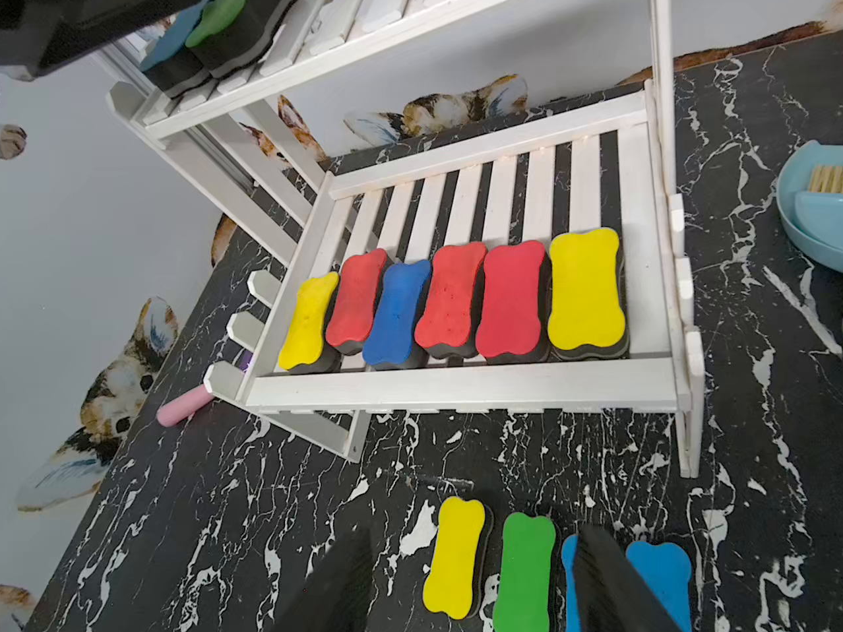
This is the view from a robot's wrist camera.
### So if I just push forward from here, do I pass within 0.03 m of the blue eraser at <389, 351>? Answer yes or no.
no

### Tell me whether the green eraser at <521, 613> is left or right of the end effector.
Looks like right.

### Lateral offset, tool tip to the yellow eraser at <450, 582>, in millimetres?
About 18 mm left.

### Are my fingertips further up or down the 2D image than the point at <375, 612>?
The fingertips are further up in the 2D image.

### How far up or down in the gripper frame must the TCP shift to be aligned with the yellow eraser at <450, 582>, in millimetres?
The gripper should go 221 mm down.

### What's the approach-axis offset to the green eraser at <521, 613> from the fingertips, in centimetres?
It's 11.0 cm.

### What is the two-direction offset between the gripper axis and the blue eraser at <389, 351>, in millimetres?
It's 53 mm left and 58 mm down in the gripper's frame.

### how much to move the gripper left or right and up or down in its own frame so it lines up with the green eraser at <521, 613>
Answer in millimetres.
It's 30 mm right and 212 mm down.

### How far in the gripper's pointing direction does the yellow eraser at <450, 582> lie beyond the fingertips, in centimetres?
Something like 13.5 cm.

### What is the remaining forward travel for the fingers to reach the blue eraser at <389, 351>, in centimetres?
Around 16.3 cm to go.

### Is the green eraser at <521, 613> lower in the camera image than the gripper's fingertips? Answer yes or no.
Yes.

